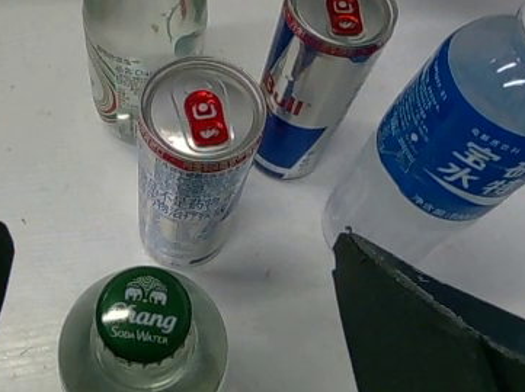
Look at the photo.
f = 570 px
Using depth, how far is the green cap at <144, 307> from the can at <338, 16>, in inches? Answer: 6.7 in
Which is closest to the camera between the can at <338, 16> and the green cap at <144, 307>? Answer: the green cap
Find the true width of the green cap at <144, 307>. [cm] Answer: 2.6 cm
